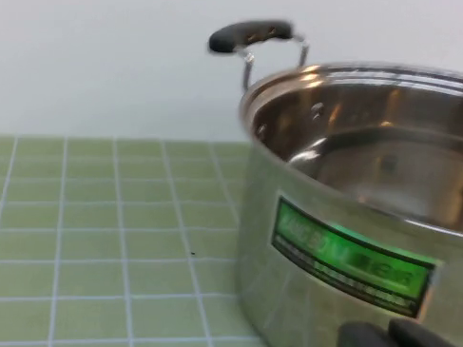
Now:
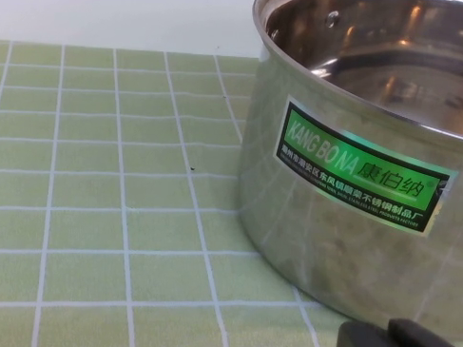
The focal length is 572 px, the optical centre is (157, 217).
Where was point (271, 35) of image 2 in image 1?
[257, 132]
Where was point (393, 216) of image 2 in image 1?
[387, 303]
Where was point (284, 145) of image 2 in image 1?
[278, 235]
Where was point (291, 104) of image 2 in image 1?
[281, 197]
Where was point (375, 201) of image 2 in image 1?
[368, 289]
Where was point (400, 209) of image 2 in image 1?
[393, 297]
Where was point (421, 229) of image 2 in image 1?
[415, 316]
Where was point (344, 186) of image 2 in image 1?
[337, 275]
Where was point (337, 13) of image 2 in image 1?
[320, 105]
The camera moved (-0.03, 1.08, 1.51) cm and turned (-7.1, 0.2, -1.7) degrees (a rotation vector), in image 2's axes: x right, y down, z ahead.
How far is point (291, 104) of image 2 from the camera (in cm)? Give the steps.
Same point in image 1: (281, 197)
Lens distortion: small
With the camera's turn undone = (281, 197) rotated by (7.1, -0.2, 1.7) degrees = (282, 129)
Shift in y = 129 - 104 = 25 px
Pixels from centre = 129 - 217 = -88 px
Depth = (focal length × move down - pixels from centre × move ahead) / shift = (572 × 1.08 - (-88) × 1.51) / 25 = (617.76 - (-132.88)) / 25 = 750.64 / 25 = 30.0 cm
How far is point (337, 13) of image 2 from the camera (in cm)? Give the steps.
Same point in image 1: (320, 105)
Lens distortion: small
With the camera's turn undone = (320, 105) rotated by (7.1, -0.2, 1.7) degrees = (327, 34)
Shift in y = 34 - 13 = 21 px
Pixels from centre = 34 - 217 = -183 px
Depth = (focal length × move down - pixels from centre × move ahead) / shift = (572 × 1.08 - (-183) × 1.51) / 21 = (617.76 - (-276.33)) / 21 = 894.09 / 21 = 42.6 cm
